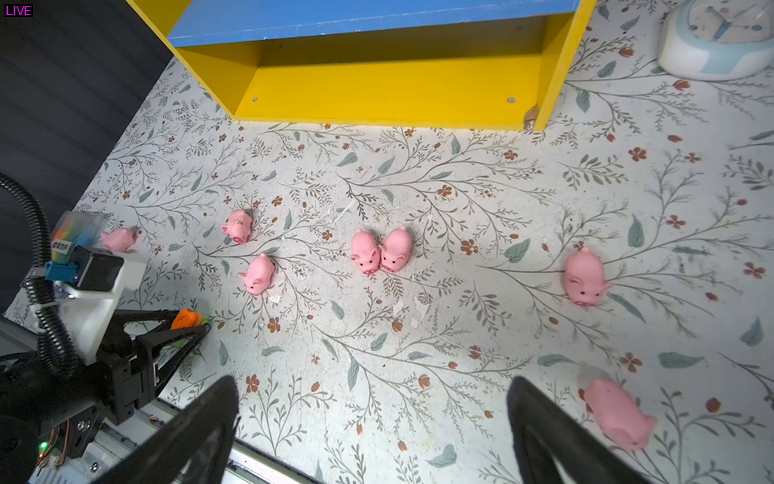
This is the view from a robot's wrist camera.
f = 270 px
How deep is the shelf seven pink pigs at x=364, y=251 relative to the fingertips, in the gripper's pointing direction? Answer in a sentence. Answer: That'd be 21.0 centimeters.
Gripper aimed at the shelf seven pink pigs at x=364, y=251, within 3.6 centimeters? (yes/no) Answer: No
